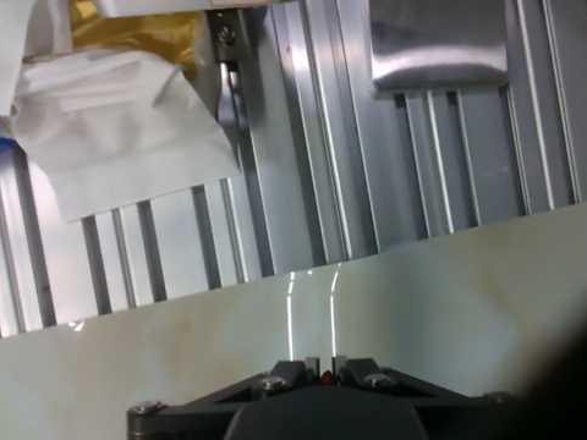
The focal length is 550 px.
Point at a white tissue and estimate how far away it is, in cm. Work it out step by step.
Pixel: (118, 130)
Opposite edges: (24, 149), (200, 101)
Size in the image = √((200 - 24)² + (149 - 101)²) = 182 px
Real size ≈ 12.2 cm
Distance = focal length × real size / size in the image = 550 × 12.2 / 182 = 36.9 cm
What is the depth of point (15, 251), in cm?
39.1
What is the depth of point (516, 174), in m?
0.42
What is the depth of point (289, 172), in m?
0.40
